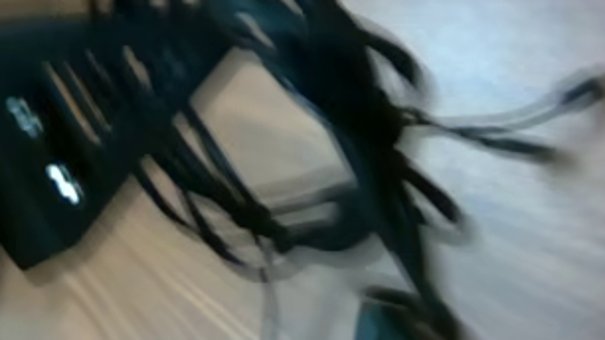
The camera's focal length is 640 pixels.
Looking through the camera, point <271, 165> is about 18.2 inches away.
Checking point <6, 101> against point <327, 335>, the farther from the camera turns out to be point <327, 335>.
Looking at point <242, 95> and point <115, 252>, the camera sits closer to point <242, 95>.
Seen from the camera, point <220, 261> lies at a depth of 19.0 inches.
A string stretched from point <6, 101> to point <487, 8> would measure 11.1 inches.
